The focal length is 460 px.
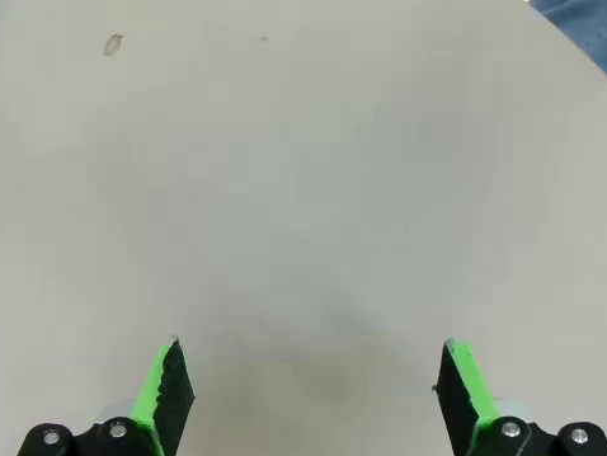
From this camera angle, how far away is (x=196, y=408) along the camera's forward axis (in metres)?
0.236

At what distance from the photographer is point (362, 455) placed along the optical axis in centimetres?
24.2

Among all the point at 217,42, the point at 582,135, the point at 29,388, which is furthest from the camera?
the point at 582,135

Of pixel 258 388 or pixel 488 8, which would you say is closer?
pixel 258 388

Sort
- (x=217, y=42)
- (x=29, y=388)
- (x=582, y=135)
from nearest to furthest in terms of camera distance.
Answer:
1. (x=29, y=388)
2. (x=217, y=42)
3. (x=582, y=135)

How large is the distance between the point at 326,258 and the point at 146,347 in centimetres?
11.2

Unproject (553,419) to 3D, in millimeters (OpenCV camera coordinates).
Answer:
(166, 129, 259)

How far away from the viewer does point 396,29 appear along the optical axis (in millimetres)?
286

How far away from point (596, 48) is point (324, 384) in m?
0.726

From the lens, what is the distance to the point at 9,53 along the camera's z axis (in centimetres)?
25.2

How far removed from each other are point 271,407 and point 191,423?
0.149ft

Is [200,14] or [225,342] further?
[200,14]

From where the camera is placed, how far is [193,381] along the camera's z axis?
23.8cm

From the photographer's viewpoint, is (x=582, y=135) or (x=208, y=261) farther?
(x=582, y=135)

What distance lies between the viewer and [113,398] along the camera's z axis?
231mm

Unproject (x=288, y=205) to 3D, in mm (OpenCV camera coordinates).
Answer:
(-8, -13, 259)

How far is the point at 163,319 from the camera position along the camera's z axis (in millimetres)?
241

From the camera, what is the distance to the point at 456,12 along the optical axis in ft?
0.970

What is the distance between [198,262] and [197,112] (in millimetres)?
88

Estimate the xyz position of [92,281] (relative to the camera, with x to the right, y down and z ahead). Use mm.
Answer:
(-118, 30, 239)

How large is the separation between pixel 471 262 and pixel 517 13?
20.1cm

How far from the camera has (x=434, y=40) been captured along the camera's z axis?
28.9 cm

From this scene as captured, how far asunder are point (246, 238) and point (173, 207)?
0.147ft
